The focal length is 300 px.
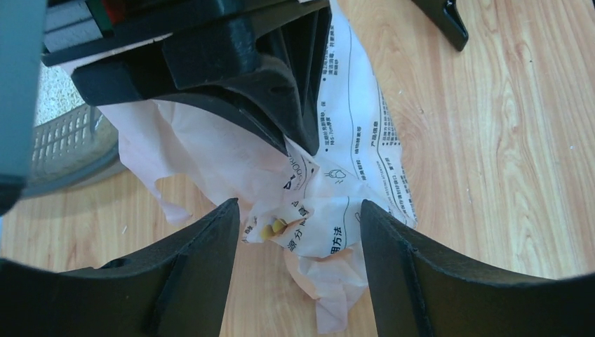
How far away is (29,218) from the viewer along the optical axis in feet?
1.333

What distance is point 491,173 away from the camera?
25.4 centimetres

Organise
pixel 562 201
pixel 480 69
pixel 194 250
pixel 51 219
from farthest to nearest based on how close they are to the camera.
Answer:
1. pixel 51 219
2. pixel 480 69
3. pixel 562 201
4. pixel 194 250

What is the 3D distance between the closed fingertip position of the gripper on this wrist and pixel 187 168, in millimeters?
87

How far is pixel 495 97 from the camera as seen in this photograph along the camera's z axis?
0.262 metres

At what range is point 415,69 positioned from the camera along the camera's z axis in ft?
0.939

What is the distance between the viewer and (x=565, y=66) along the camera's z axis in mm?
250

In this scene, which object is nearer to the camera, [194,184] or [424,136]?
[424,136]

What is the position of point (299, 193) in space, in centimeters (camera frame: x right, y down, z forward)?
(-0.1, 1.0, 14.5)

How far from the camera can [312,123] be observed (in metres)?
0.165

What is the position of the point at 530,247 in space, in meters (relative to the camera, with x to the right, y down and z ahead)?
(0.180, 0.060, 0.238)

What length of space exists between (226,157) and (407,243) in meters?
0.135

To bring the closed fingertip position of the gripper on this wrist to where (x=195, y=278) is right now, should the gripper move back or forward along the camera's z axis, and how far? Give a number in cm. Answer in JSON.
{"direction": "back", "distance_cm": 6.1}

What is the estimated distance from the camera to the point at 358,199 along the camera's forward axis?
0.481 feet

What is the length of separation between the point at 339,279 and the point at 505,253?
0.175 m

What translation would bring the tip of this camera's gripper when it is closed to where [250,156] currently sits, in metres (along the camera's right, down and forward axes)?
(-0.032, -0.027, 0.047)

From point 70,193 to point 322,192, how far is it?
0.399 m

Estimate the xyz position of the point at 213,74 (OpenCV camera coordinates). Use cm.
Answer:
(-2.1, -2.3, 7.3)

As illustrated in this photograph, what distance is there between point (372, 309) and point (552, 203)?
16.9cm

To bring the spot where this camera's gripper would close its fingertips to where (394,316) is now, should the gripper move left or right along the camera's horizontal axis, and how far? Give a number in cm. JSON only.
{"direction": "right", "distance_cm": 3.1}

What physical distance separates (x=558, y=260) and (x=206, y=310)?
0.872 feet

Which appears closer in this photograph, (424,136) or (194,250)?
(194,250)

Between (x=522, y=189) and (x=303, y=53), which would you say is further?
(x=522, y=189)

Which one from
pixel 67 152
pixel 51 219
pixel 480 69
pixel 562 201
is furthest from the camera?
pixel 51 219

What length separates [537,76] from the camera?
25.5 cm

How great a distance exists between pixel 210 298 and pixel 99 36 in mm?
84

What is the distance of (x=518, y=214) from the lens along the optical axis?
0.244m
